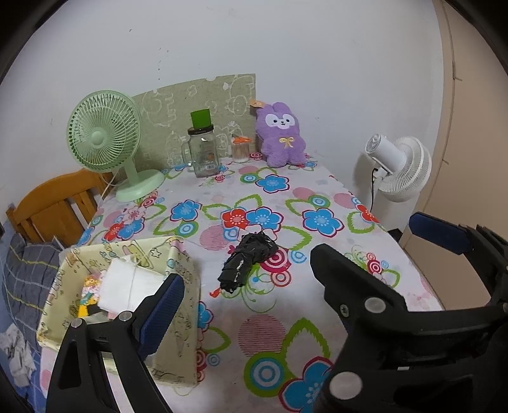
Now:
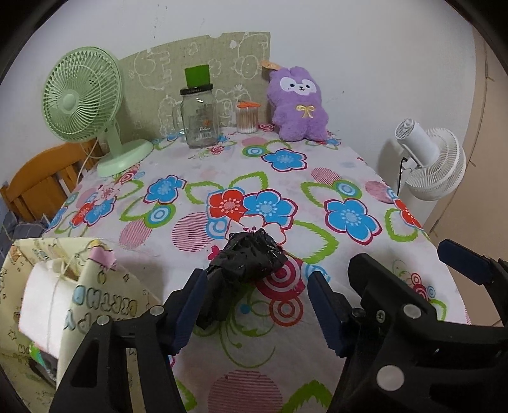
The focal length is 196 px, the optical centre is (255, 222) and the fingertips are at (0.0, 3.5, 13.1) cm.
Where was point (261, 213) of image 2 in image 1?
[259, 223]
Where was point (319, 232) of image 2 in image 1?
[299, 232]
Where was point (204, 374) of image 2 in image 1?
[234, 320]
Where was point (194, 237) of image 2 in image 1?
[216, 241]
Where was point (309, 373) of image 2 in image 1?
[300, 313]
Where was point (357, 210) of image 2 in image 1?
[326, 215]
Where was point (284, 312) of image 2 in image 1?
[279, 279]
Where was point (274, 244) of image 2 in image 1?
[270, 240]
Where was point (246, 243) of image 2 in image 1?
[252, 239]
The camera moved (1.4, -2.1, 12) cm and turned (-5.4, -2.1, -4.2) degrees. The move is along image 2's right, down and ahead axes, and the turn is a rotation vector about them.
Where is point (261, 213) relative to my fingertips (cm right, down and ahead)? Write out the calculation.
In image 1: (259, 223)
Lens distortion: small
With the camera's turn undone = (259, 223) rotated by (5.4, 2.1, 4.2) degrees = (267, 205)
Parallax in y = 205 - 213 = -8 px, too small to triangulate
Depth by eye ≈ 24.9 cm
Right of the camera = (x - centre x) × depth / focal length = (261 - 255) × 24.9 / 196 = 0.8 cm
Down from the camera = (y - centre y) × depth / focal length = (213 - 222) × 24.9 / 196 = -1.1 cm
Offset = (right, down, depth) - fingertips = (0.8, -1.1, 24.9) - (0.0, 3.5, 13.1) = (0.8, -4.6, 11.8) cm
Would the fingertips close on that exact spot? no
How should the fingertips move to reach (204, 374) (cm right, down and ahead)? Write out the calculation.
In image 1: (234, 320)
Lens distortion: too large to triangulate
Depth by eye ≈ 11.9 cm
Right of the camera ≈ -4.2 cm
Down from the camera ≈ 12.3 cm
Offset = (right, down, depth) - fingertips = (-4.2, 12.3, 11.9) - (0.0, 3.5, 13.1) = (-4.2, 8.8, -1.2) cm
Would the fingertips close on that exact spot? no
